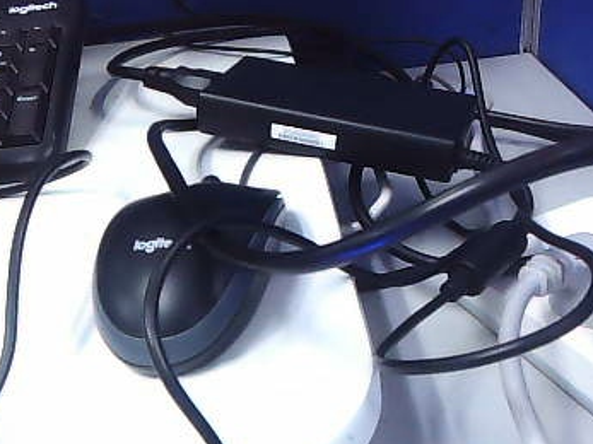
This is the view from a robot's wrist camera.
I'm checking: point (566, 118) further than 200 millimetres from the camera? Yes or no?

yes

I need to know which is nearer the camera, point (351, 161) or point (134, 116).

point (351, 161)

What depth does the camera see point (544, 164) at (millimeters)?

176

